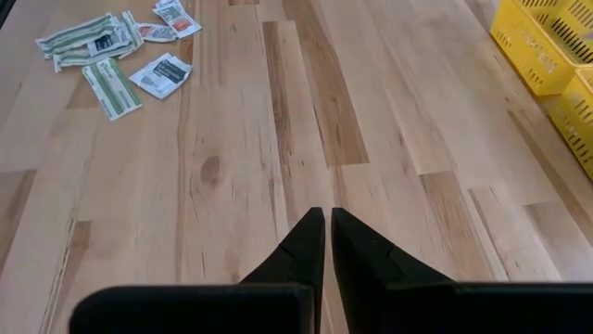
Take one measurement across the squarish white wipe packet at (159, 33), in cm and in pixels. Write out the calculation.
Physical size: about 4.6 cm
Edges: (140, 31), (176, 35)
Apparent size = sqrt((176 - 140)^2 + (35 - 31)^2) = 36 px
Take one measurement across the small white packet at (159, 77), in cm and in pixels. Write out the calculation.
Physical size: about 5.2 cm
Edges: (145, 89), (180, 61)
Apparent size = sqrt((180 - 145)^2 + (89 - 61)^2) = 45 px
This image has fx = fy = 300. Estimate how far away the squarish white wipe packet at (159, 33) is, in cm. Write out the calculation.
Depth = focal length * physical size / apparent size = 300 * 4.6 / 36 = 38.3 cm
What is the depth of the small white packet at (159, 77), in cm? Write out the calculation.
Depth = focal length * physical size / apparent size = 300 * 5.2 / 45 = 34.7 cm
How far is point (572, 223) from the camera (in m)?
0.274
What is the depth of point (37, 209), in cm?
25.0
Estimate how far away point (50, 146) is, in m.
0.282
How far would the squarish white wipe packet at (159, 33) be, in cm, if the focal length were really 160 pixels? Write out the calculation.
Depth = focal length * physical size / apparent size = 160 * 4.6 / 36 = 20.4 cm
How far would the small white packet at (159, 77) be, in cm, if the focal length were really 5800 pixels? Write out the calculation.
Depth = focal length * physical size / apparent size = 5800 * 5.2 / 45 = 670.2 cm
